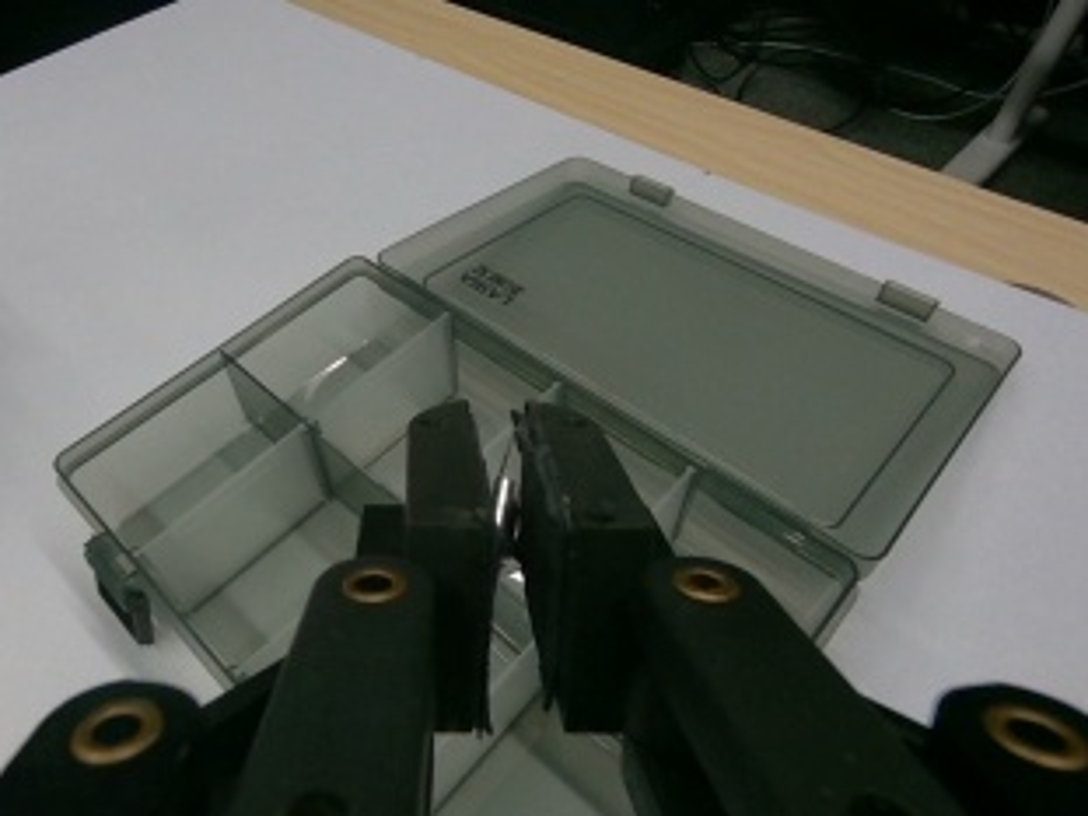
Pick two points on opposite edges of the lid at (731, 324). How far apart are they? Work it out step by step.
Physical span ≈ 20.2 cm
Edges: (511, 187), (947, 458)
Span in pixels = sqrt((947 - 511)^2 + (458 - 187)^2) = 513 px
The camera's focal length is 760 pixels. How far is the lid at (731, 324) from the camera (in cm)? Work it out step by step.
Distance from the camera = focal length * physical span / span in pixels = 760 * 20.2 / 513 = 29.9 cm
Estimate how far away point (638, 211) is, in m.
0.344
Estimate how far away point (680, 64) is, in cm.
168.6
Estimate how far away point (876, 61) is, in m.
1.657
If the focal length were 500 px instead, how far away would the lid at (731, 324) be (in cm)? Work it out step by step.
Distance from the camera = focal length * physical span / span in pixels = 500 * 20.2 / 513 = 19.7 cm
